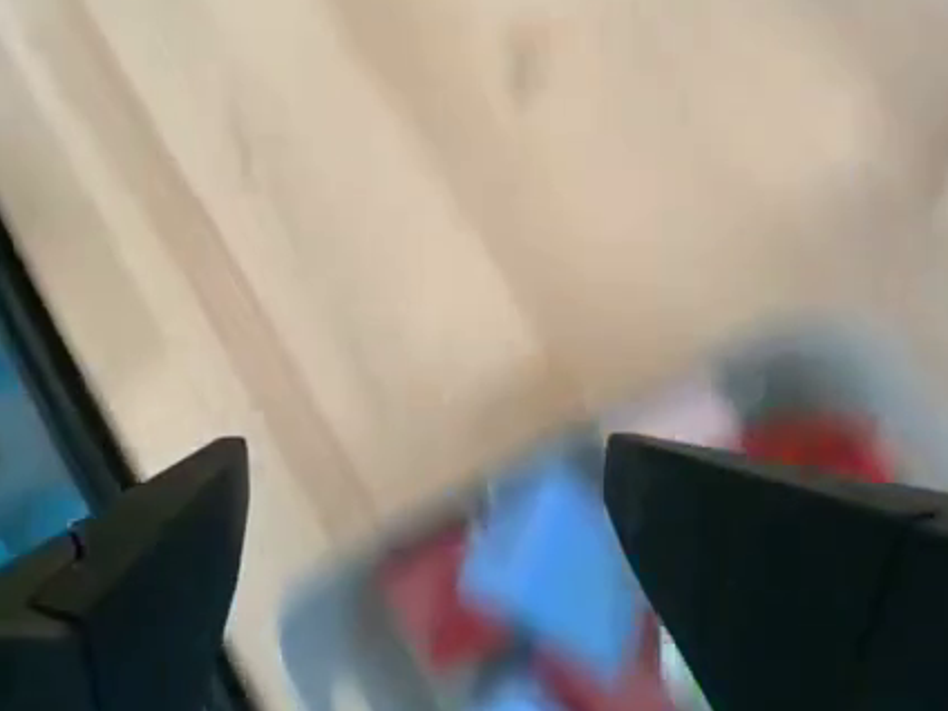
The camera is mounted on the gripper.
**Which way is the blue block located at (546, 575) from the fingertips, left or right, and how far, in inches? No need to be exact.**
right 2

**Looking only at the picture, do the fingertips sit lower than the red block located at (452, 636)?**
no

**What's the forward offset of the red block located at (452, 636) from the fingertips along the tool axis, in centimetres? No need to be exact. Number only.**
14

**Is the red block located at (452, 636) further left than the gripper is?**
no

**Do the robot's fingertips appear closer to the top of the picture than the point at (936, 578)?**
yes

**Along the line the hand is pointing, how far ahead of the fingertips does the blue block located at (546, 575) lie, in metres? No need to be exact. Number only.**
0.10

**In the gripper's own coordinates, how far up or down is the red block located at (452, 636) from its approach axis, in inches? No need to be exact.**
down 6

